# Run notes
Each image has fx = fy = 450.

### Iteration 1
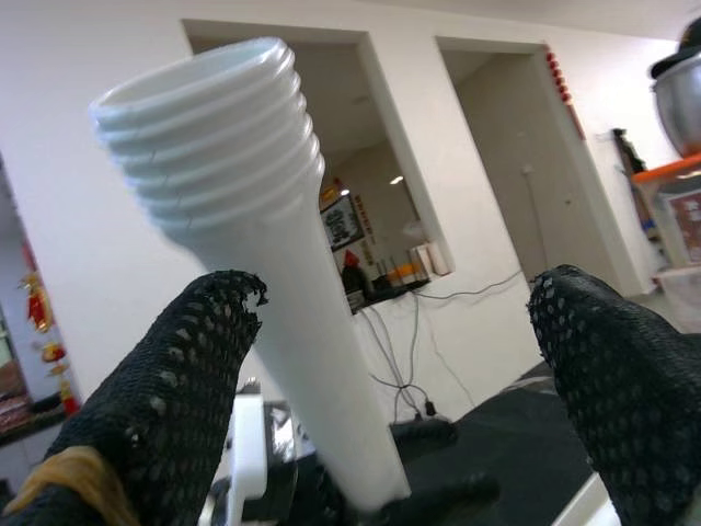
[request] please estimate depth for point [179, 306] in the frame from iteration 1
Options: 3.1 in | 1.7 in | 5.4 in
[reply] 3.1 in

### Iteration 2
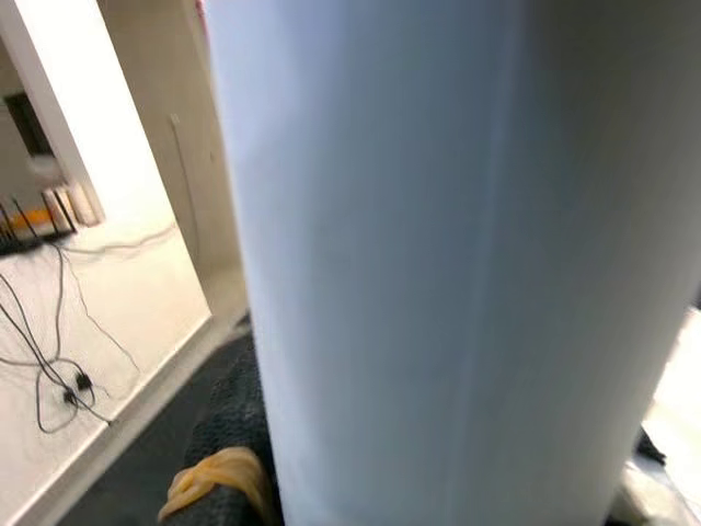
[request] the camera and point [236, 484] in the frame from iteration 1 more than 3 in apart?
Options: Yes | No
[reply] Yes
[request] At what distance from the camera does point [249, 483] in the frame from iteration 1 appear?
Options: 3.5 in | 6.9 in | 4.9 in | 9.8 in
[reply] 6.9 in
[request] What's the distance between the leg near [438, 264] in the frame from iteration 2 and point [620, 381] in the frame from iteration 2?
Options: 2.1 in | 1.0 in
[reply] 1.0 in
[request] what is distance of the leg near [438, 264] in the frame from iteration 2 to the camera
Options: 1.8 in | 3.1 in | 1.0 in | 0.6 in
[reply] 1.8 in
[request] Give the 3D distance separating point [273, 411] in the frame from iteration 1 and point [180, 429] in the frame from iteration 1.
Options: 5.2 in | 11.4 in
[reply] 5.2 in
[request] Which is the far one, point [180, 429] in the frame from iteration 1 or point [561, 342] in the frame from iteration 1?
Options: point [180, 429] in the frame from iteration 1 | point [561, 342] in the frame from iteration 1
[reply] point [561, 342] in the frame from iteration 1
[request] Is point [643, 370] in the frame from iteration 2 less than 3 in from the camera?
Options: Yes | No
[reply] Yes
